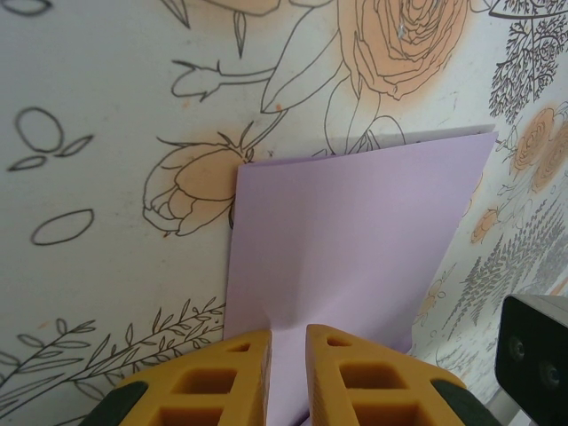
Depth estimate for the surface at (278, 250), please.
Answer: 3.1 in
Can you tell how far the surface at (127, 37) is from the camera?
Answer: 1.7 in
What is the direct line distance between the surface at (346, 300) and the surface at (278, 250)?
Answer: 1.6 in
